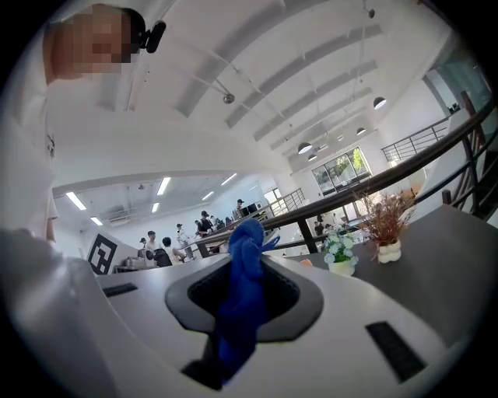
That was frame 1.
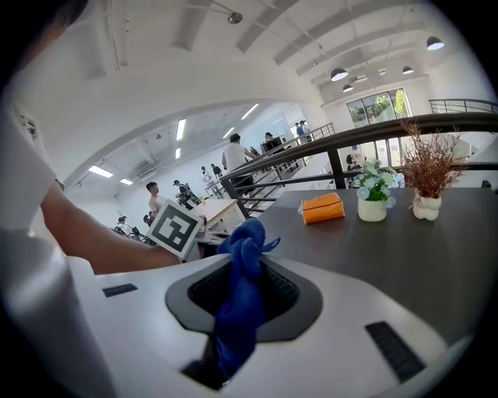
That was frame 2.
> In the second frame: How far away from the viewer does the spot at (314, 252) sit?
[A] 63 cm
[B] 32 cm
B
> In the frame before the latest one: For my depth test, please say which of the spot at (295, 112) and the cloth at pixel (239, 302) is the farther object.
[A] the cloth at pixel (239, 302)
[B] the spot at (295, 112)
B
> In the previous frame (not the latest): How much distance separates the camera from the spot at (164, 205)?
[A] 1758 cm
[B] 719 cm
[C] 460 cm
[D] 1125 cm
C
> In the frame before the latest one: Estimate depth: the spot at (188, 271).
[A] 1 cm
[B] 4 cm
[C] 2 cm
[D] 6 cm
D
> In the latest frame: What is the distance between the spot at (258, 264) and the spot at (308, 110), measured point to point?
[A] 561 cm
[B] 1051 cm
A
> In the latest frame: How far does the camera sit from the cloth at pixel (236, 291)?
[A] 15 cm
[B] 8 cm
B
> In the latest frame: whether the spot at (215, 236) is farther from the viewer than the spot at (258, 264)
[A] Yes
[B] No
A
